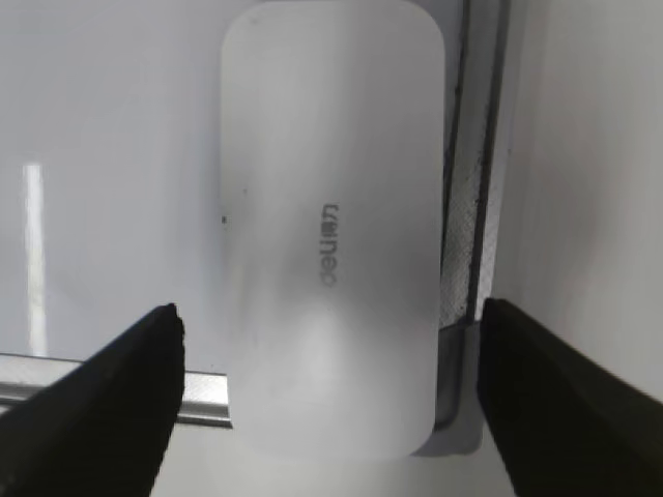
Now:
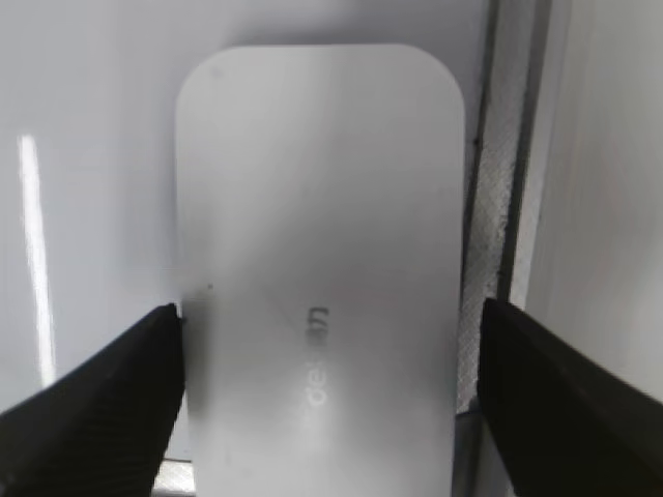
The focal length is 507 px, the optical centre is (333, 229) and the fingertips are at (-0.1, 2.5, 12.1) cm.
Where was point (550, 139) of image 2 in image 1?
[517, 88]
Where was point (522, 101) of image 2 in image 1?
[493, 56]
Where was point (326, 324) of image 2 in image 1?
[337, 218]
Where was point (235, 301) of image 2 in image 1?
[264, 203]
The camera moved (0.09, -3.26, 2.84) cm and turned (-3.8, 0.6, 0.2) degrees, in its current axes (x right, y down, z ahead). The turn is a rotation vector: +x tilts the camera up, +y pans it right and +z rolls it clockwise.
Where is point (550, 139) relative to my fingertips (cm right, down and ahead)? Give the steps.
Match in image 1: (517, 88)
Lens distortion: small
Without the rotation = (517, 88) rotated by (3.8, -0.6, -0.2) degrees = (514, 51)
Disparity in y = 51 - 139 = -88 px
Pixels from centre = 51 - 229 = -178 px
Depth = (focal length * move down - pixels from centre * move ahead) / disparity = (507 * (-3.26) - (-178) * 2.84) / (-88) = (-1652.82 - (-505.52)) / (-88) = -1147.3 / (-88) = 13.0 cm
Right of the camera = (x - centre x) * depth / focal length = (550 - 333) * 13.0 / 507 = 5.6 cm
Down from the camera = (y - centre y) * depth / focal length = (139 - 229) * 13.0 / 507 = -2.3 cm
From the fingertips = (right, down, depth) - fingertips = (5.6, -2.3, 13.0) - (-0.1, 2.5, 12.1) = (5.7, -4.8, 0.9) cm
Is that point where the fingertips would close? no
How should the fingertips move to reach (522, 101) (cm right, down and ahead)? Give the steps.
Match in image 1: (493, 56)
Lens distortion: small
Without the rotation = (493, 56) rotated by (3.8, -0.6, -0.2) degrees = (490, 18)
Disparity in y = 18 - 101 = -83 px
Pixels from centre = 18 - 229 = -211 px
Depth = (focal length * move down - pixels from centre * move ahead) / disparity = (507 * (-3.26) - (-211) * 2.84) / (-83) = (-1652.82 - (-599.24)) / (-83) = -1053.58 / (-83) = 12.7 cm
Right of the camera = (x - centre x) * depth / focal length = (522 - 333) * 12.7 / 507 = 4.7 cm
Down from the camera = (y - centre y) * depth / focal length = (101 - 229) * 12.7 / 507 = -3.2 cm
From the fingertips = (right, down, depth) - fingertips = (4.7, -3.2, 12.7) - (-0.1, 2.5, 12.1) = (4.8, -5.7, 0.6) cm
Is that point where the fingertips would close? no
